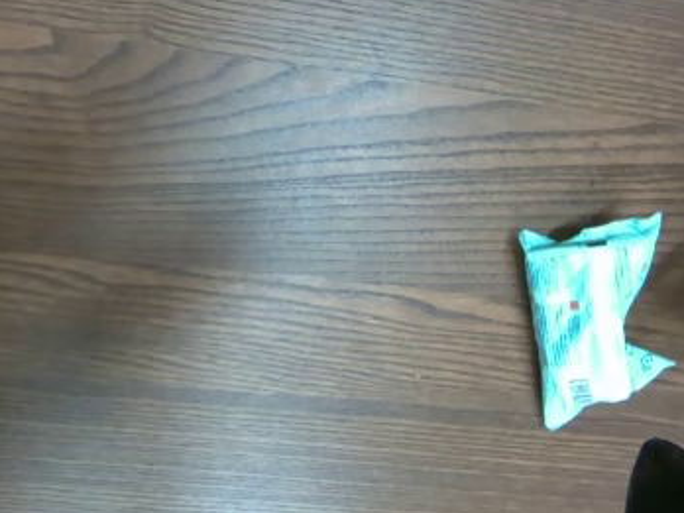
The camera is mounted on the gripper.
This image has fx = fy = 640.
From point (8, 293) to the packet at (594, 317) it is 34.4 cm.
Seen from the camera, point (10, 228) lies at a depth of 33.6 cm.
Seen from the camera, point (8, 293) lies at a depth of 34.1 cm.
